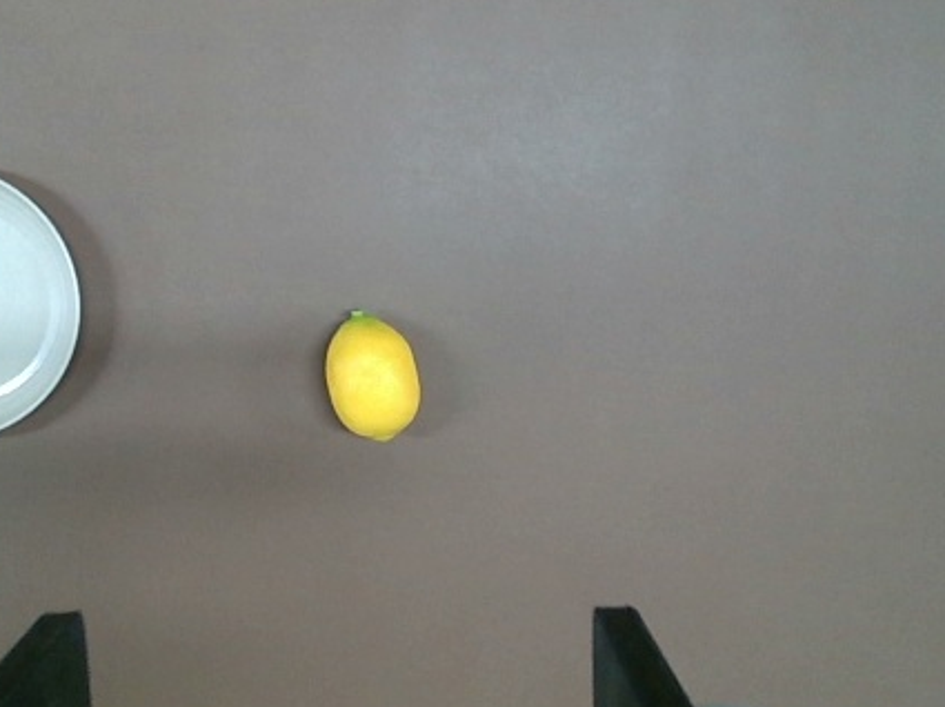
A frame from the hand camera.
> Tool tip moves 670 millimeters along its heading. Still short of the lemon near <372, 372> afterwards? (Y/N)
N
